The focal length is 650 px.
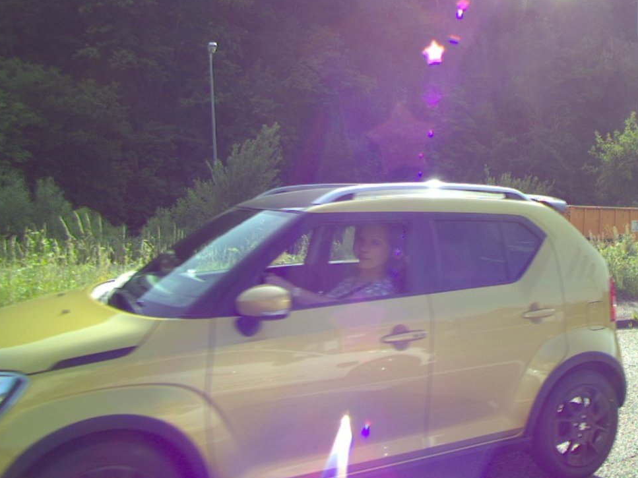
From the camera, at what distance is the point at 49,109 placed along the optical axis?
225 ft

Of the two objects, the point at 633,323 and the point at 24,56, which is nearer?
the point at 633,323

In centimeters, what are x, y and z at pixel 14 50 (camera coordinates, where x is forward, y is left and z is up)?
(8272, 3585, 2180)

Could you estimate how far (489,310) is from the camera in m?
3.18

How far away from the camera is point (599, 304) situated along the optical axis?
3.51 metres

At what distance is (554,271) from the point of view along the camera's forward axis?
346 centimetres

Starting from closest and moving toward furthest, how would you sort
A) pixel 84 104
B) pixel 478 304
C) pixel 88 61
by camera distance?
pixel 478 304
pixel 84 104
pixel 88 61

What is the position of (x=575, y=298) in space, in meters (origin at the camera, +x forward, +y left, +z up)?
(3.42, -1.41, -0.32)

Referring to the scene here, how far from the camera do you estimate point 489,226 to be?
3.73m

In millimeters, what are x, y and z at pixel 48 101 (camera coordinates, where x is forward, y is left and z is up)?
(68339, 26355, 13195)

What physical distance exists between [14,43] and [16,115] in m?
24.4

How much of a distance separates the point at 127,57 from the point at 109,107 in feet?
44.5

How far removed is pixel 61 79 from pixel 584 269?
75.0 metres

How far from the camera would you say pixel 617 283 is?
141 inches

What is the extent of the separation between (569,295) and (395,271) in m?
1.01

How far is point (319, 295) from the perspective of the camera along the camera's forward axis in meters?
3.08

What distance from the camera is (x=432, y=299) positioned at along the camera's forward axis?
3.06m

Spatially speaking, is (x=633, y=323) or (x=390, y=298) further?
(x=633, y=323)

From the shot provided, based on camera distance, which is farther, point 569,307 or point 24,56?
point 24,56

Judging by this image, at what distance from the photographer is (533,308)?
3289mm

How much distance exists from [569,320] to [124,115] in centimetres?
7009

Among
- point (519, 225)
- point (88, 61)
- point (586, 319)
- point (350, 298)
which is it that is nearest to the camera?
point (350, 298)

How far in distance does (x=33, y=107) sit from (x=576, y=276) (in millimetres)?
71987
